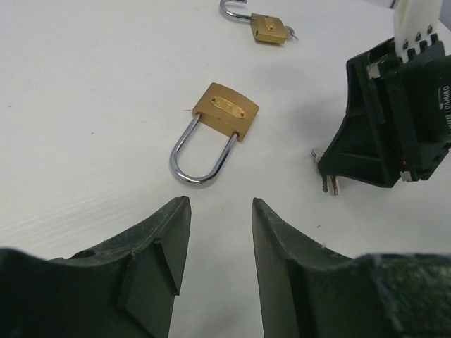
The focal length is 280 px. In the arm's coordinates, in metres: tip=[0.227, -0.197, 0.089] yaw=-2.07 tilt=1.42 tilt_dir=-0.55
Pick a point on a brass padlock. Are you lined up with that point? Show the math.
Brass padlock: pixel (226, 110)
Where the gripper would land if it went straight down: (195, 242)
Gap right in the picture ≈ 0.019 m
Gap up in the picture ≈ 0.126 m
Picture right, in the arm's axes = (cos(yaw), sin(yaw)) = (cos(-2.07), sin(-2.07)) = (-0.479, -0.878)
Picture up, in the arm's axes = (-sin(yaw), cos(yaw)) = (0.878, -0.479)
Move = gap right × picture right + gap up × picture up = 0.019 × (-0.479, -0.878) + 0.126 × (0.878, -0.479) = (0.102, -0.077) m
Goal = tip + move = (0.227, -0.197) + (0.102, -0.077) = (0.329, -0.274) m
Distance to move = √(0.102² + (-0.077)²) = 0.128 m
Lined up (within 0.02 m)? 0.128 ≥ 0.02, so no
